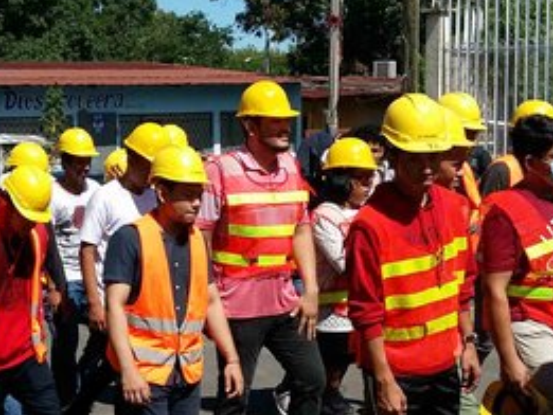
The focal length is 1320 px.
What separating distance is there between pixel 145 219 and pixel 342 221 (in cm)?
181

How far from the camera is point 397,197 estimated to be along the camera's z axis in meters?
4.72

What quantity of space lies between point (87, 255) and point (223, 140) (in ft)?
106

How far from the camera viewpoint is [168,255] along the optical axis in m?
5.37

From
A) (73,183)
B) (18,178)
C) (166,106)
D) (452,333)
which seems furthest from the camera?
(166,106)

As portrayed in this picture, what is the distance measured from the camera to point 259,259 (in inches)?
246

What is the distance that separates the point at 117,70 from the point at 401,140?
119 ft

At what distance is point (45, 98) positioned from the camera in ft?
114

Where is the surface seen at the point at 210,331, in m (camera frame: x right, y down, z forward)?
(-0.28, 0.53, 5.62)

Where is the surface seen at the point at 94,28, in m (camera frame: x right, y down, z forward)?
(-7.98, -7.84, 57.52)

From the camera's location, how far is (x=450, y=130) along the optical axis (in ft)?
15.6

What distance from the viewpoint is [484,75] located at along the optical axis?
15582 mm

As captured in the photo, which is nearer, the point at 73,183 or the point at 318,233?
the point at 318,233

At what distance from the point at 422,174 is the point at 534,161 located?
83 centimetres

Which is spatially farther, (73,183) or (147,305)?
(73,183)

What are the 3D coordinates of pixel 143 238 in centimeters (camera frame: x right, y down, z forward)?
(-54, 12, 534)

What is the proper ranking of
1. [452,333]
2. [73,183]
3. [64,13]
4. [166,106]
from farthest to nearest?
1. [64,13]
2. [166,106]
3. [73,183]
4. [452,333]

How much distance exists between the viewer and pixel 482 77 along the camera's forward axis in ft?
51.2

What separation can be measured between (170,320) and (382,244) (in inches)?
43.8

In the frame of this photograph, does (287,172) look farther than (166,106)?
No

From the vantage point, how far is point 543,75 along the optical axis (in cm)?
1497

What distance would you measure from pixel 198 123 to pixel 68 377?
30917 millimetres

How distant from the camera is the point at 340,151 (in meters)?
6.83
